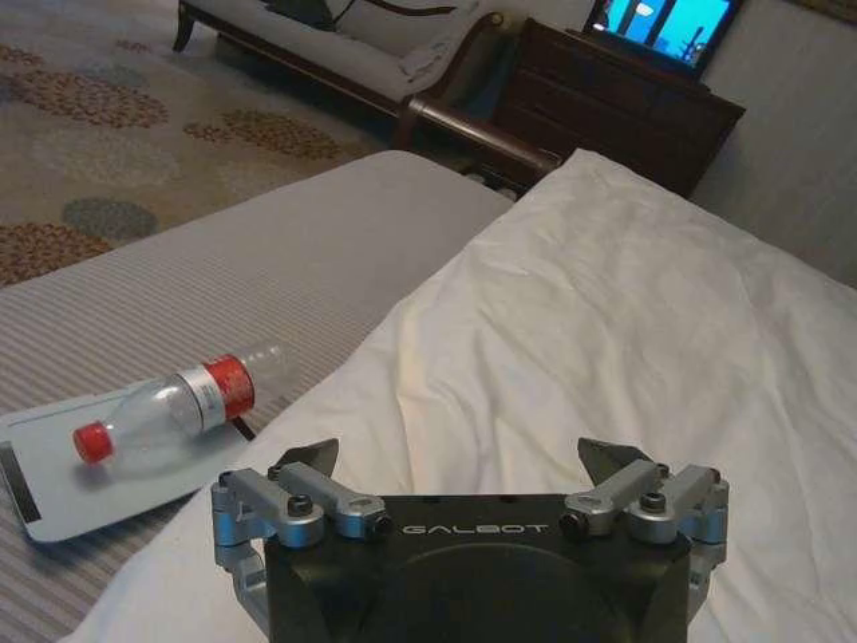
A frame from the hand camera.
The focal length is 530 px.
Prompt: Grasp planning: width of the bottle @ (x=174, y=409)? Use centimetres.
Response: About 6.1 cm across.

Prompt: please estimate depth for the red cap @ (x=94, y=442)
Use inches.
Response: Roughly 16.7 in from the viewpoint.

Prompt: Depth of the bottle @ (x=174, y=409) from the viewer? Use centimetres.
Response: 47.1 cm.

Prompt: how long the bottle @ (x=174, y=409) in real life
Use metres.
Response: around 0.207 m

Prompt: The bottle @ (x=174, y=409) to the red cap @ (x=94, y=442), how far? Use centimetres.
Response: Roughly 6.7 cm in a straight line.

